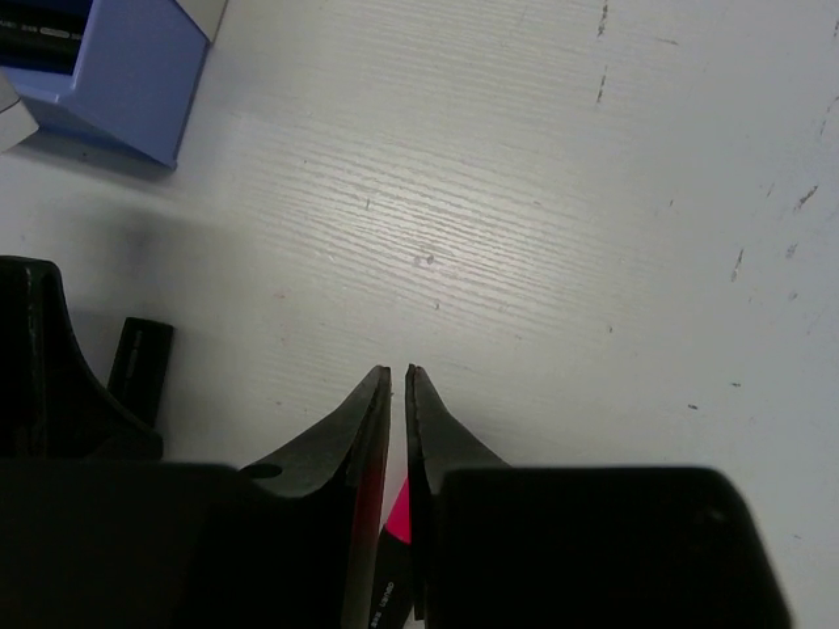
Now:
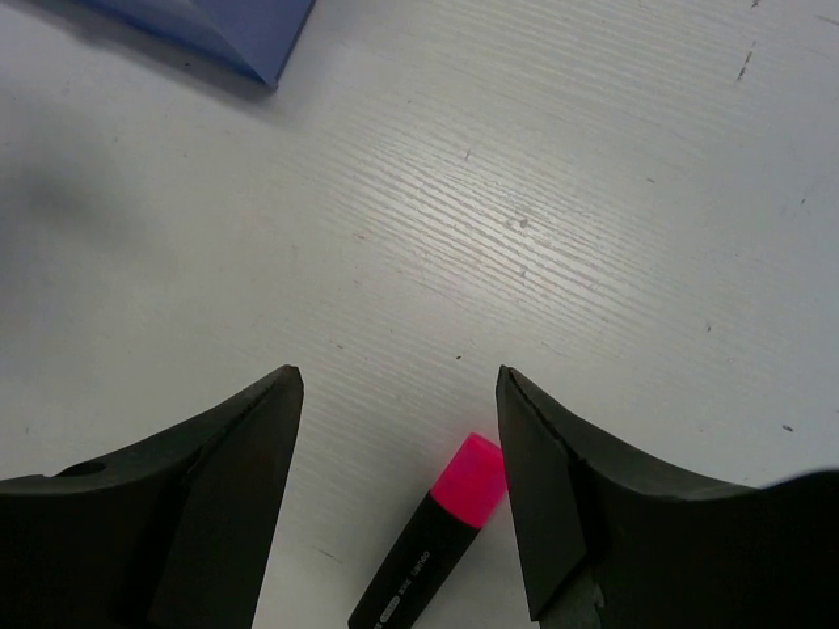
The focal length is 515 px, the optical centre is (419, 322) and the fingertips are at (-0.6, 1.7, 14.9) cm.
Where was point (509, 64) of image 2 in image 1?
[392, 114]
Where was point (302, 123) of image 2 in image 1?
[206, 197]
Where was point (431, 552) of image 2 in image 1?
[395, 582]
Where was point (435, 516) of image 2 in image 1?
[393, 548]
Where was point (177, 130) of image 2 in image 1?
[84, 219]
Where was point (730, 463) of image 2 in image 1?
[649, 446]
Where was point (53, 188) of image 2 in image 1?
out of view
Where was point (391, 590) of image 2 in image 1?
[369, 623]
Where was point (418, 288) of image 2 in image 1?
[343, 336]
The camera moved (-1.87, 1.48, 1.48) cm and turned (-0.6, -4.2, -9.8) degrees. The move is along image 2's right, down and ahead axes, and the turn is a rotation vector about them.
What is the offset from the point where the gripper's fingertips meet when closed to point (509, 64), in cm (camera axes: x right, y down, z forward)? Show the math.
Match in image 1: (392, 114)
Lens distortion: small
With the camera's turn undone = (392, 114) rotated by (0.6, 4.2, 9.8) degrees = (466, 109)
Parallax in y = 109 − 64 = 45 px
Pixels from centre = 109 − 322 = -213 px
Depth = (focal length × move down − pixels from centre × move ahead) ÷ parallax = (515 × 1.48 − (-213) × 1.48) ÷ 45 = (762.2 − (-315.24)) ÷ 45 = 1077.44 ÷ 45 = 23.9 cm
Right of the camera = (x − centre x) × depth ÷ focal length = (509 − 419) × 23.9 ÷ 515 = 4.2 cm
Down from the camera = (y − centre y) × depth ÷ focal length = (64 − 322) × 23.9 ÷ 515 = -12.0 cm
From the fingertips = (right, down, depth) − fingertips = (4.2, -12.0, 23.9) − (-0.6, 1.7, 14.9) = (4.8, -13.7, 9.0) cm
Between the fingers? no
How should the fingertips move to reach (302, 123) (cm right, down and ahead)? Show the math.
Match in image 1: (206, 197)
Lens distortion: small
With the camera's turn undone = (206, 197) rotated by (0.6, 4.2, 9.8) degrees = (272, 164)
Parallax in y = 164 − 123 = 41 px
Pixels from centre = 164 − 322 = -158 px
Depth = (focal length × move down − pixels from centre × move ahead) ÷ parallax = (515 × 1.48 − (-158) × 1.48) ÷ 41 = (762.2 − (-233.84)) ÷ 41 = 996.04 ÷ 41 = 24.3 cm
Right of the camera = (x − centre x) × depth ÷ focal length = (302 − 419) × 24.3 ÷ 515 = -5.5 cm
Down from the camera = (y − centre y) × depth ÷ focal length = (123 − 322) × 24.3 ÷ 515 = -9.4 cm
From the fingertips = (right, down, depth) − fingertips = (-5.5, -9.4, 24.3) − (-0.6, 1.7, 14.9) = (-4.9, -11.1, 9.4) cm
Between the fingers? no
